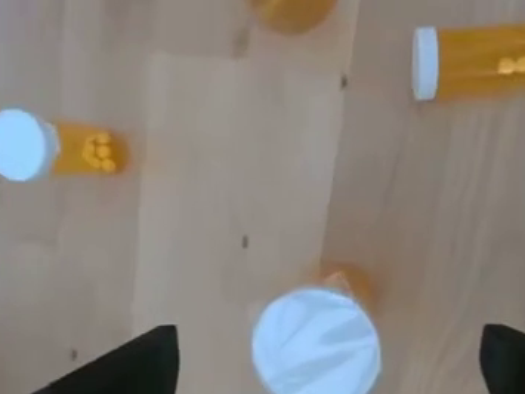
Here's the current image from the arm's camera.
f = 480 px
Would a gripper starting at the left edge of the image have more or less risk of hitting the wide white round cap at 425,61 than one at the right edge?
less
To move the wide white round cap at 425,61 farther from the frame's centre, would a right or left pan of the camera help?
left
